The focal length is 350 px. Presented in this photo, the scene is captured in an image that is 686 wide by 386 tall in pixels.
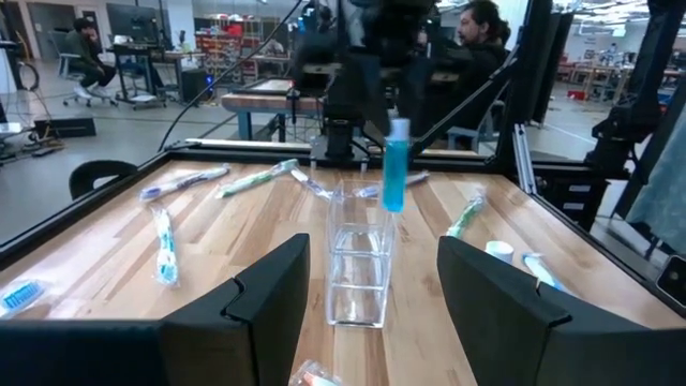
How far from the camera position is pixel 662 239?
2259 millimetres

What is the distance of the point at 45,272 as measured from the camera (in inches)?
14.89

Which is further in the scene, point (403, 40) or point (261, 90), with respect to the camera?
point (261, 90)

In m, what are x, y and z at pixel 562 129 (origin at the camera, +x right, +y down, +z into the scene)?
(2.803, -0.868, 4.451)

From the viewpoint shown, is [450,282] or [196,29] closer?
[450,282]

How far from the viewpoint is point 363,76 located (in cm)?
33.4

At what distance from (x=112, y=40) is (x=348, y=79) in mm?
5605

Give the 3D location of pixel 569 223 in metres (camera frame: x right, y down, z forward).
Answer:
(0.359, 0.043, 0.550)

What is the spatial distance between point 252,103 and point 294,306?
188.1 centimetres

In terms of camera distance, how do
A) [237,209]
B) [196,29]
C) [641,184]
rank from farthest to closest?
1. [196,29]
2. [641,184]
3. [237,209]

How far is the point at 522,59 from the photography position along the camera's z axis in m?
0.682

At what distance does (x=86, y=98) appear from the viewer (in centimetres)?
480.2

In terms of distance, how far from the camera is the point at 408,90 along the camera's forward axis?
34.4 centimetres

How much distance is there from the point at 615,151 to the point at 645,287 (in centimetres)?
47.8

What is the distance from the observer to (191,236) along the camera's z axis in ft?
1.526

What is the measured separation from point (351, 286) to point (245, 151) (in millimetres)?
517

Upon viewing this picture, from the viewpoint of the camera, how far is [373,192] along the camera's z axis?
25.14 inches

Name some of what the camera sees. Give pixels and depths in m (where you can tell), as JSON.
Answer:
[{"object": "clear cup", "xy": [359, 257]}, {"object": "small blue bottle", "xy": [396, 165], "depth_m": 0.336}]
